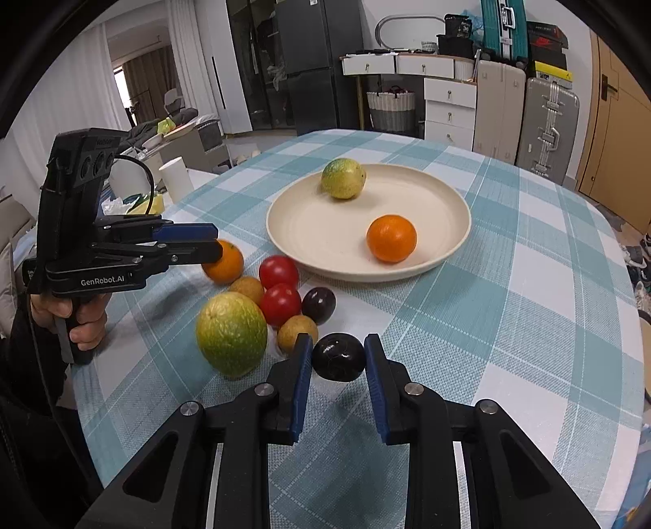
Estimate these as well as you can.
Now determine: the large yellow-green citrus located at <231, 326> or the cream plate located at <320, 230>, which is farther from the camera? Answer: I think the cream plate.
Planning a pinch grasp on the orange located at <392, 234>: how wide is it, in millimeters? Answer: 41 millimeters wide.
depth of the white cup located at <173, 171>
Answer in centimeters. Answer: 51.4 centimeters from the camera.
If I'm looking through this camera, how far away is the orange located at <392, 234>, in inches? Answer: The orange located at <392, 234> sits about 7.4 inches away.
